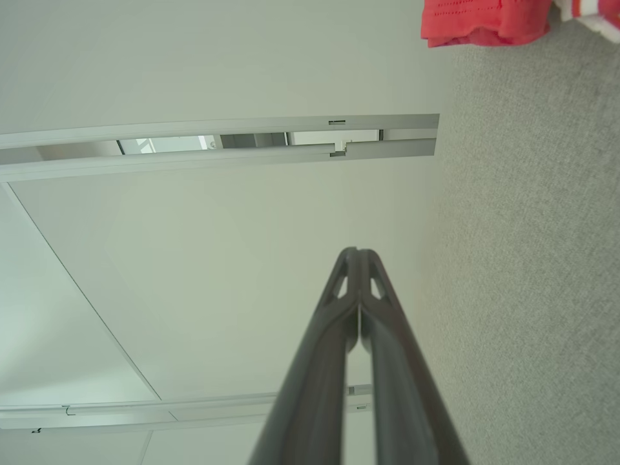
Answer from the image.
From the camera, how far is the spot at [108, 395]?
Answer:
128.7 centimeters.
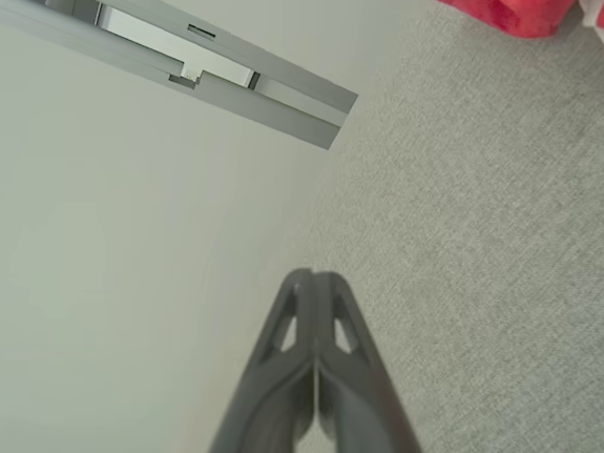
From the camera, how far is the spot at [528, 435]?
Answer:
17.1 centimeters.
